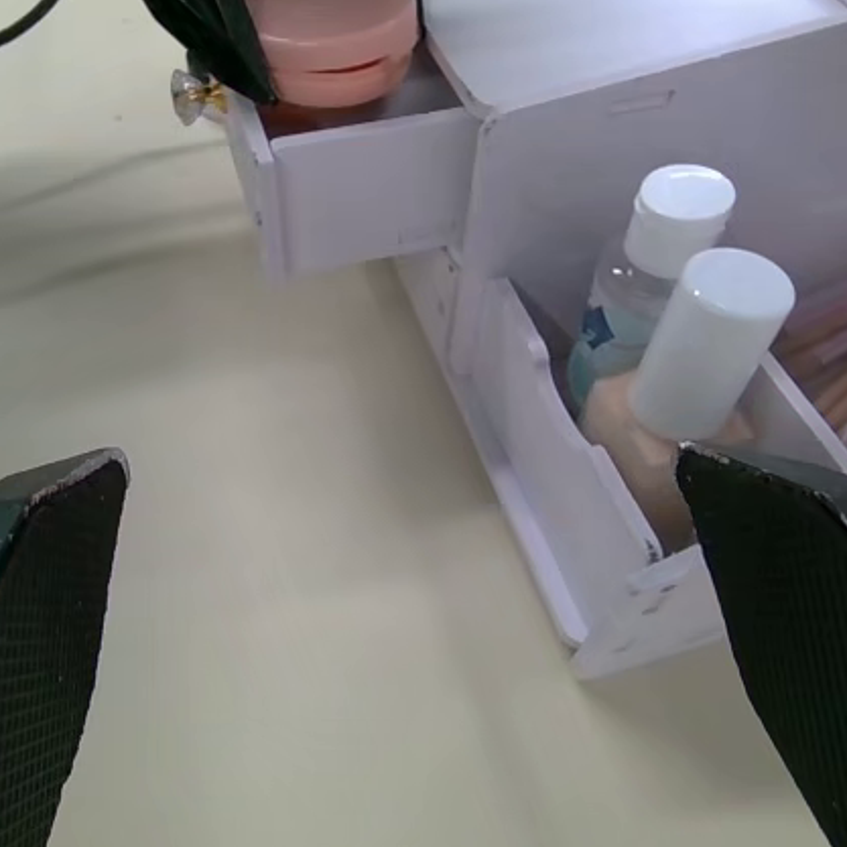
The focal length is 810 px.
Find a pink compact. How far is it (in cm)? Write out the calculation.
Location: (334, 21)
Edges: (260, 39), (416, 28)
Apparent size = √((416 - 260)² + (39 - 28)²) = 156 px
Physical size ≈ 4.4 cm
Distance = focal length · physical size / apparent size = 810 · 4.4 / 156 = 22.8 cm
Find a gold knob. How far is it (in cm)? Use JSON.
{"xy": [193, 96], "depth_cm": 27.3}
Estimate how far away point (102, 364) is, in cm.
32.7
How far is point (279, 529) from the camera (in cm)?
27.9
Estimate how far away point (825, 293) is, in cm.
30.0
